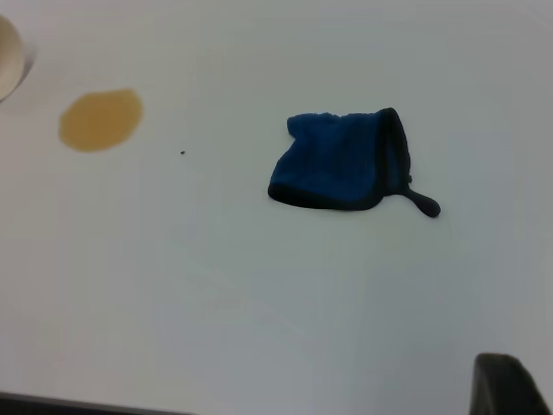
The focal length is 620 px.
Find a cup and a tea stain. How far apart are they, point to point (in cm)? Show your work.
Cup: at (6, 39), depth: about 63.6 cm
Tea stain: at (99, 120), depth: about 61.5 cm
Offset across the image: about 13.3 cm
Depth offset = 63.6 - 61.5 = 2.1 cm
Distance = sqrt(offset across the image^2 + depth offset^2) = sqrt(13.3^2 + 2.1^2) = 13.5 cm
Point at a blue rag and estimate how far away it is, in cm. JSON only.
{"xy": [345, 161], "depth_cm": 58.0}
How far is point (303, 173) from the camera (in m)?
0.57
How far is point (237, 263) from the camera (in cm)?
52.9
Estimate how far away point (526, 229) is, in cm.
54.4
